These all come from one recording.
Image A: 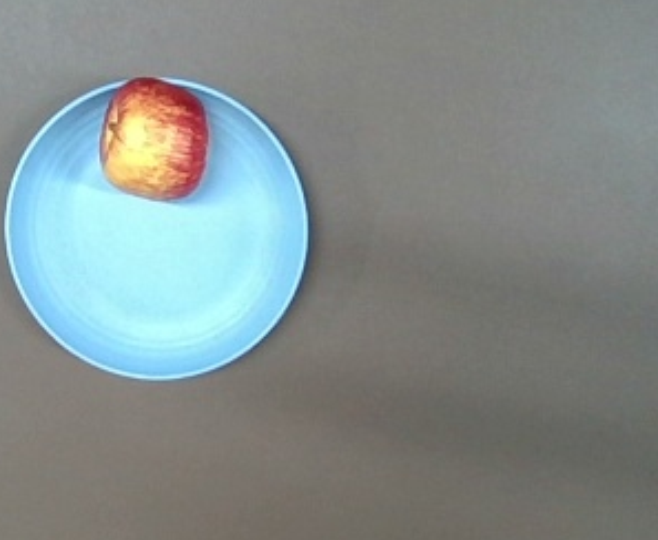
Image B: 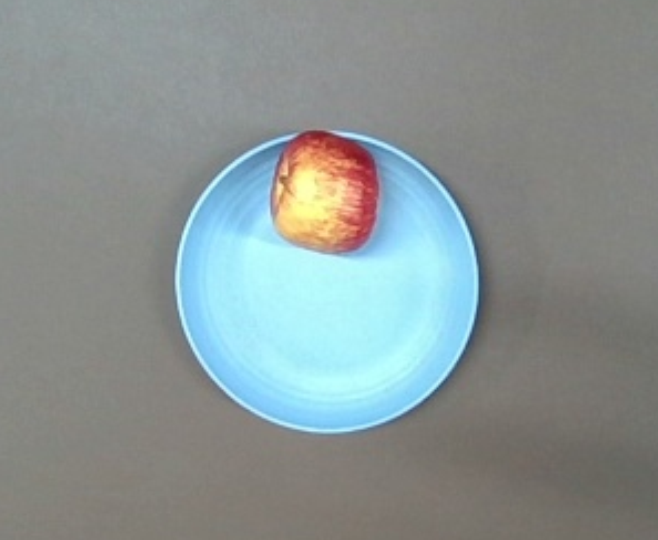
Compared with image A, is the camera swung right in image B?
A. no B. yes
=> A. no
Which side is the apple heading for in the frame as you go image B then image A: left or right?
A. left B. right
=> A. left
